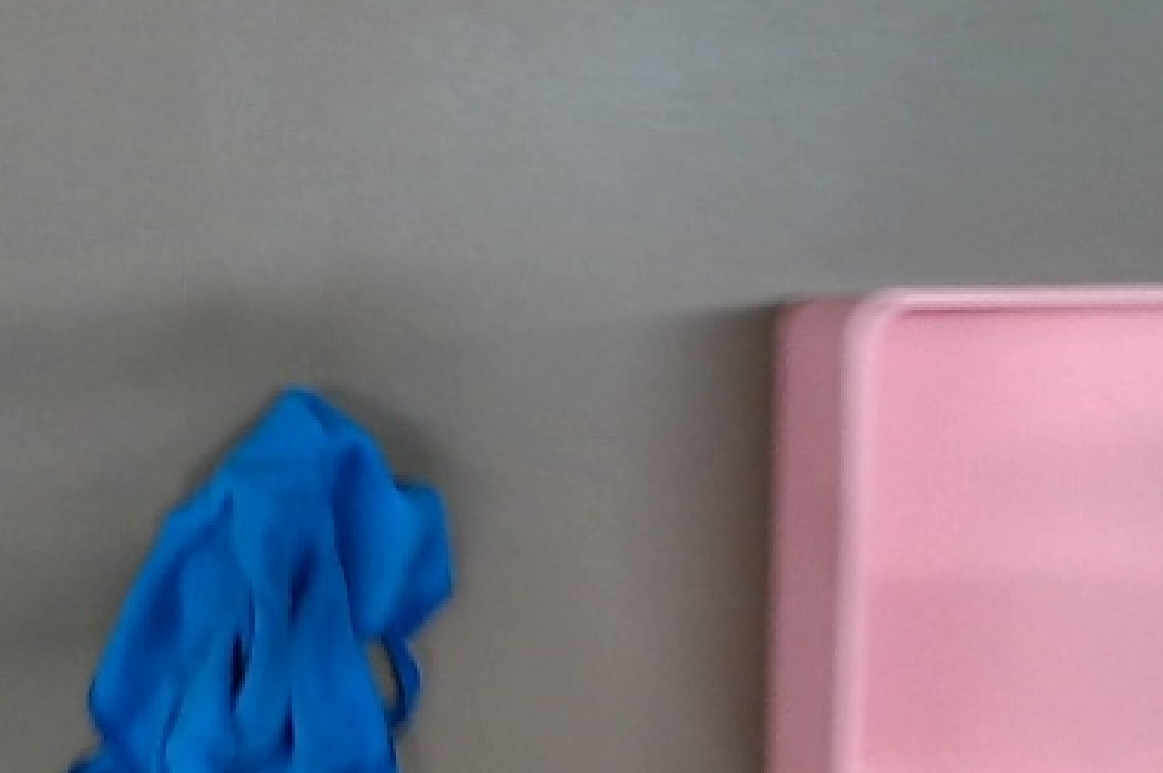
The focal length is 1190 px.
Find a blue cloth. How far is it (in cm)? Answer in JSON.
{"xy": [247, 725], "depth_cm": 38.3}
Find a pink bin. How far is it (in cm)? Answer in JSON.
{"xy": [1084, 740], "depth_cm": 42.5}
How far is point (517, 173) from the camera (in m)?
0.391
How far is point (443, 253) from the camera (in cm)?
39.6
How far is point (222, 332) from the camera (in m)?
0.401
